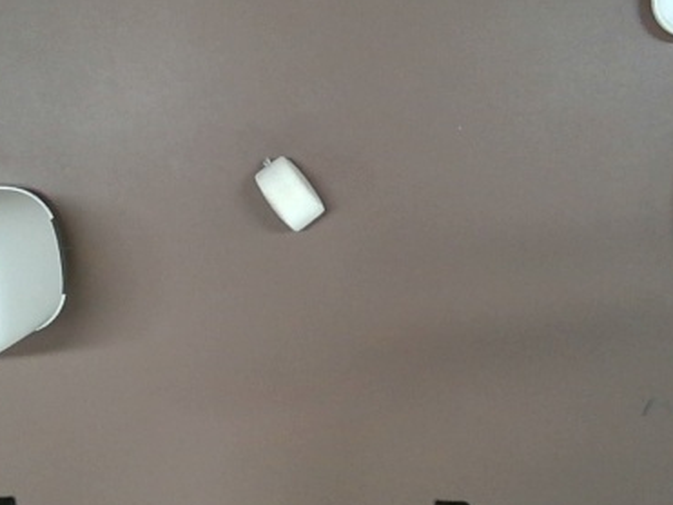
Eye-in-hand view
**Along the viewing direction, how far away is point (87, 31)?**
0.604 m

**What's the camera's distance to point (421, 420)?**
0.671 m

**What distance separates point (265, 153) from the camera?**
0.629 m

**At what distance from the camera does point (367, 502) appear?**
0.679 m

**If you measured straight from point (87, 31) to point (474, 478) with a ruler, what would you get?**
0.545 m

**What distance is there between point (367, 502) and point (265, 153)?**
0.347 m

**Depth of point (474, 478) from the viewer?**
0.682 m

